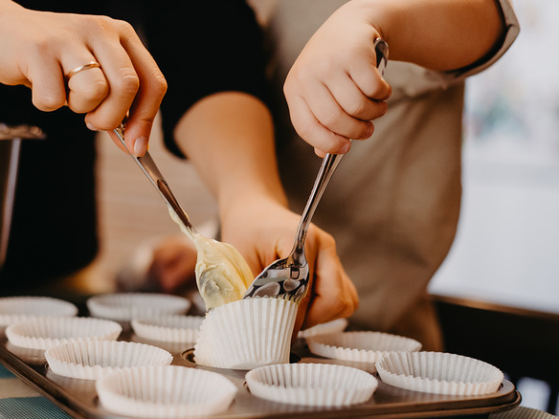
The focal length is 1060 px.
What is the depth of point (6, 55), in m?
0.60
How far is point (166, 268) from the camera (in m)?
0.93
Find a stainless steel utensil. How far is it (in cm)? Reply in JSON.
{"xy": [296, 262], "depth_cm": 64.2}
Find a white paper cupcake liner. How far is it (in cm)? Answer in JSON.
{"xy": [311, 385], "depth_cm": 59.7}
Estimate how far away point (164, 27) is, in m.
0.94
